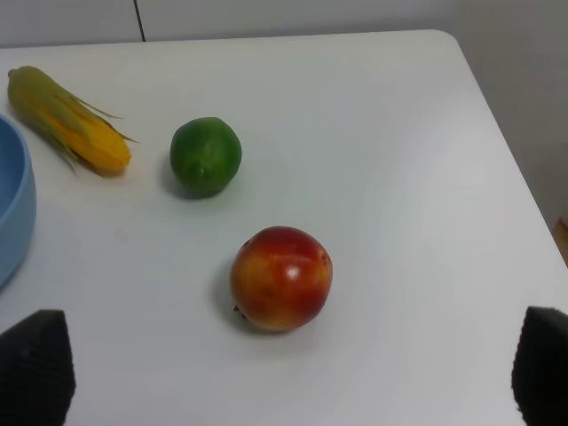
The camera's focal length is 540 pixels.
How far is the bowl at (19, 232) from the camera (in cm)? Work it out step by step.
Physical size ≈ 10.8 cm
Edges: (18, 130), (18, 265)
Size in pixels = 265 − 130 = 135 px
Depth = focal length × physical size ÷ size in pixels = 540 × 10.8 ÷ 135 = 43.2 cm
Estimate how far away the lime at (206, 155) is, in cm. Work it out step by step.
Physical size ≈ 6.7 cm
Edges: (183, 125), (227, 184)
Size in pixels = √((227 − 183)² + (184 − 125)²) = 74 px
Depth = focal length × physical size ÷ size in pixels = 540 × 6.7 ÷ 74 = 48.9 cm
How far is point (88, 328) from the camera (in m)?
0.43
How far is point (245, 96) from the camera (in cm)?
62.4
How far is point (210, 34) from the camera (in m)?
0.69
